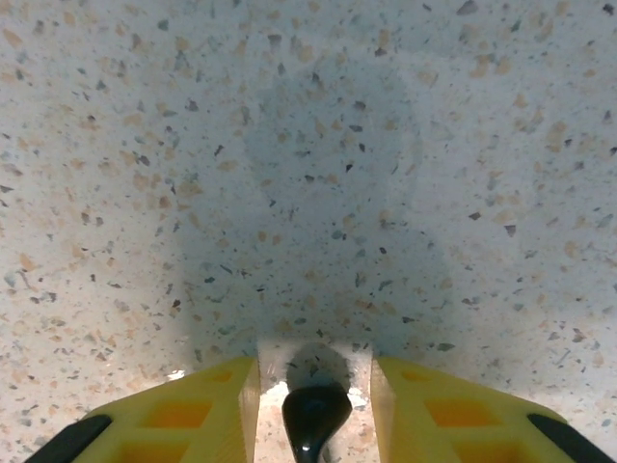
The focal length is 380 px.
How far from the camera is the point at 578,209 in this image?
79 millimetres

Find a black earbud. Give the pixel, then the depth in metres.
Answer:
[313,420], 0.085 metres

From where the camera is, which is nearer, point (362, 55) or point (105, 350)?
point (362, 55)

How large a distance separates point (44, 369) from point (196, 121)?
0.249 feet

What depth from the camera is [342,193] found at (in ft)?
0.265

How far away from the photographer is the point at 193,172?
8.1cm

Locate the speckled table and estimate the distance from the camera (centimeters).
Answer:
(318, 145), 7.8 centimeters

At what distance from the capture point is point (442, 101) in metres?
0.075

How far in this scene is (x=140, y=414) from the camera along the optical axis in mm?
65

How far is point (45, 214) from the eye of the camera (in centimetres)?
8.5

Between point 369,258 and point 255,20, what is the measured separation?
0.177 feet

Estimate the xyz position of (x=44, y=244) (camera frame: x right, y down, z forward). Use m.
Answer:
(-0.062, 0.002, 0.087)

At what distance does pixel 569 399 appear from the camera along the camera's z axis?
0.302 ft

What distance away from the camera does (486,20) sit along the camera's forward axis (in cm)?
7.1

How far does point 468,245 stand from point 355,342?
0.034 metres

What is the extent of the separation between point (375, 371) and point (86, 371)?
7.3cm

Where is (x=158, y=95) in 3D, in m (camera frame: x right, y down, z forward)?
(-0.031, -0.029, 0.077)
